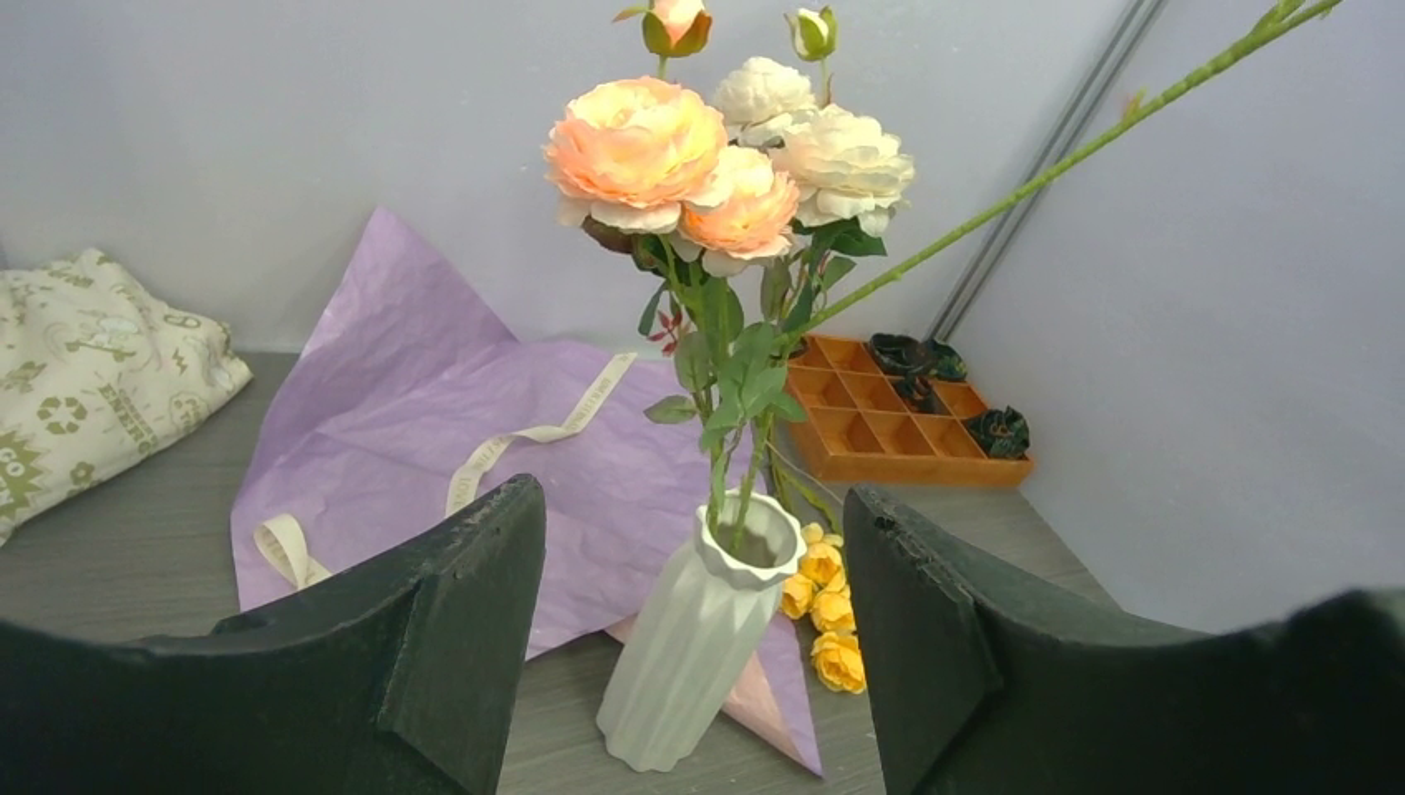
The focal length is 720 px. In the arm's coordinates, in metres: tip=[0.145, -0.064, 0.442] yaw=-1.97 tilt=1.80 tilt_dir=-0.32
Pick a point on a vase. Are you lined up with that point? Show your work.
Vase: at (714, 597)
Where the gripper would land if lowered straight down: below the picture
Error right in the picture ≈ 0.085 m
Error up in the picture ≈ 0.166 m
Picture right, in the arm's axes = (cos(yaw), sin(yaw)) = (cos(-1.97), sin(-1.97)) = (-0.389, -0.921)
Picture up, in the arm's axes = (-sin(yaw), cos(yaw)) = (0.921, -0.389)
Move = error right × picture right + error up × picture up = 0.085 × (-0.389, -0.921) + 0.166 × (0.921, -0.389) = (0.120, -0.143) m
Target = tip + move = (0.145, -0.064) + (0.120, -0.143) = (0.265, -0.207) m
Distance to move = √(0.120² + (-0.143)²) = 0.187 m
Lined up (within 0.02 m)? 0.187 ≥ 0.02, so no
